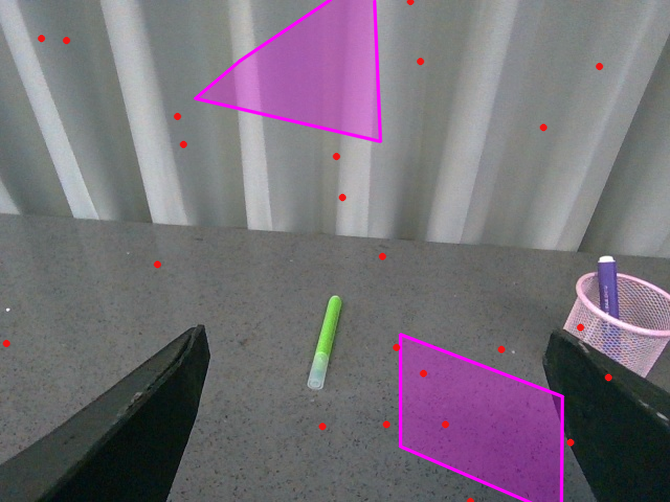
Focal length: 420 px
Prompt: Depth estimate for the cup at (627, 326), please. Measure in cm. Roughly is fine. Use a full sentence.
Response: From where the picture was taken, the cup at (627, 326) is about 36 cm away.

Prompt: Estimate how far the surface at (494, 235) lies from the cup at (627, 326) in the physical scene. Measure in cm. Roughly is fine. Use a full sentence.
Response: The Euclidean distance from the cup at (627, 326) to the surface at (494, 235) measures 35 cm.

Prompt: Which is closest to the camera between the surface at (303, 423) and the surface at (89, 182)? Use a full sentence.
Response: Checking the surface at (303, 423) against the surface at (89, 182), the one with less depth is the surface at (303, 423).

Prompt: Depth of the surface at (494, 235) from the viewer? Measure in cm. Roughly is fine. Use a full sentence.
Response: Relative to the camera, the surface at (494, 235) sits at a depth of 70 cm.

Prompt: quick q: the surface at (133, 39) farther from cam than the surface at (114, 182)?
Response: no

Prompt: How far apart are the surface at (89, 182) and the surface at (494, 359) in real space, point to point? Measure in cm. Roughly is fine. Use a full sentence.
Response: The distance separating the surface at (89, 182) and the surface at (494, 359) is roughly 63 cm.

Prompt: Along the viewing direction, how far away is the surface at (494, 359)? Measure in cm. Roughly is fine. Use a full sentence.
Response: The distance from the camera to the surface at (494, 359) is 45 cm.

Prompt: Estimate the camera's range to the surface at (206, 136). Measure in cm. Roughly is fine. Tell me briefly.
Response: The scene depth at the surface at (206, 136) is 64 cm.

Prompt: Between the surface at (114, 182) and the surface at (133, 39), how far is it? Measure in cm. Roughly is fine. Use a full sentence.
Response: The direct distance between the surface at (133, 39) and the surface at (114, 182) works out to 25 cm.

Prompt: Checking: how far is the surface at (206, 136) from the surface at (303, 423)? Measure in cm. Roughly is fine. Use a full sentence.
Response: A straight line from the surface at (206, 136) to the surface at (303, 423) would be 46 cm long.

